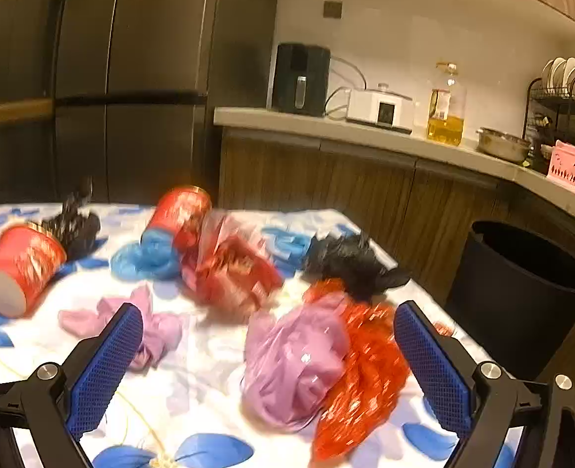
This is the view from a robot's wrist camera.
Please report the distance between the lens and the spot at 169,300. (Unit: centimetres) 26.5 centimetres
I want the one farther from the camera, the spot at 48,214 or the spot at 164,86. the spot at 164,86
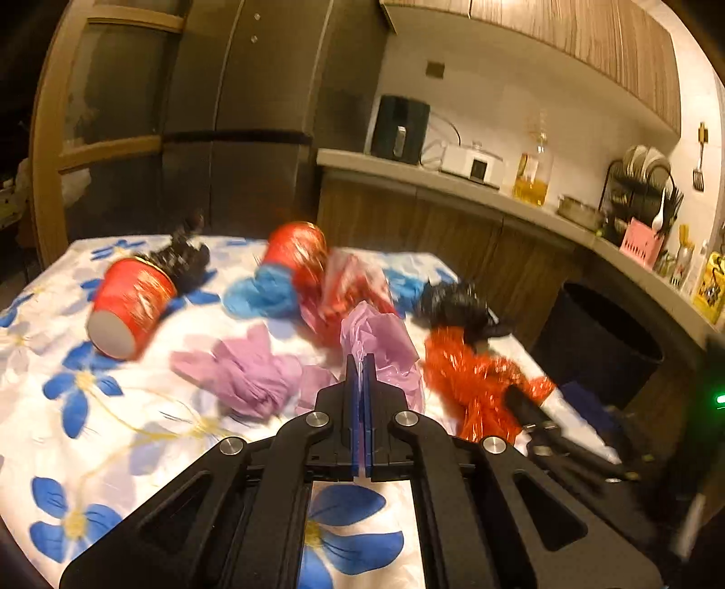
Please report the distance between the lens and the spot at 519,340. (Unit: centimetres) 95.5 centimetres
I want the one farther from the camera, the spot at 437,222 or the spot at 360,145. the spot at 360,145
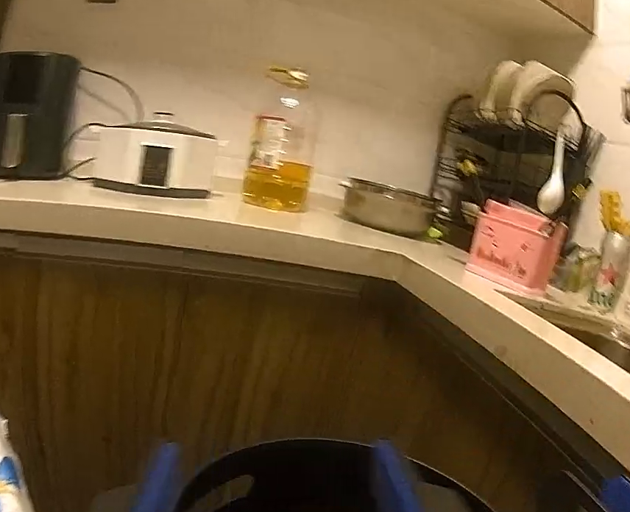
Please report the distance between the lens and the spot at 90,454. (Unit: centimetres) 71.9 centimetres
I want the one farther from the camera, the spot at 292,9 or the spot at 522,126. the spot at 292,9
